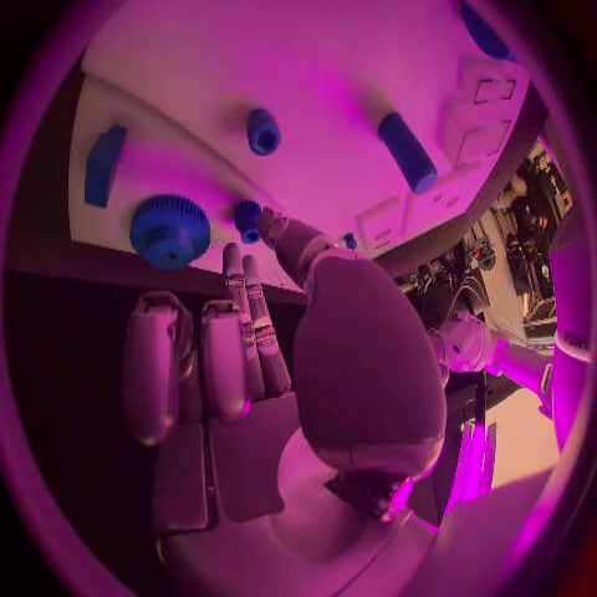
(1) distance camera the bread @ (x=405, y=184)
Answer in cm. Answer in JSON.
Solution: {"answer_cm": null}
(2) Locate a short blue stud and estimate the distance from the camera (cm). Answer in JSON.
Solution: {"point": [263, 131], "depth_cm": 5.1}
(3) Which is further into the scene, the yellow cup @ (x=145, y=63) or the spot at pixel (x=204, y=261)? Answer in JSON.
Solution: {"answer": null}
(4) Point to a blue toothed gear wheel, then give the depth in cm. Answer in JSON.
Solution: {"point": [168, 230], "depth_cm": 8.7}
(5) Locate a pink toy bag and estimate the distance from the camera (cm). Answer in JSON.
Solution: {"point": null, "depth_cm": null}
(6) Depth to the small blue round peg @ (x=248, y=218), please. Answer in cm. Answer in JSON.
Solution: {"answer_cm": 11.4}
